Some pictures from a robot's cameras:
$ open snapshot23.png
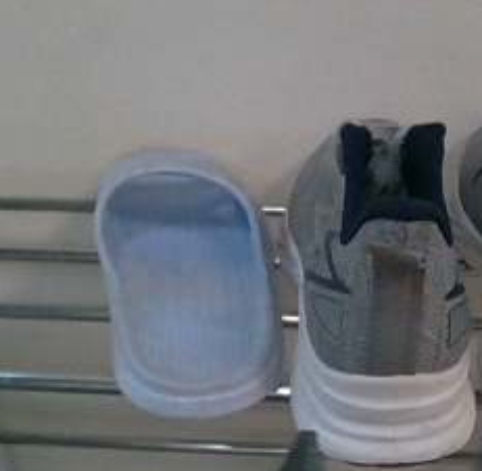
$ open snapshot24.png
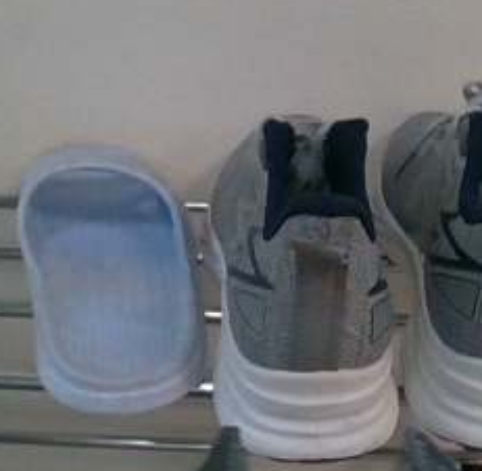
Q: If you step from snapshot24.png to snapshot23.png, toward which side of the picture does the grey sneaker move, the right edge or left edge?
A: right edge
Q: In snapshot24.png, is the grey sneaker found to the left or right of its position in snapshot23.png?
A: left
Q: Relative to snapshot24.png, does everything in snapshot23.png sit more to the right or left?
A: right
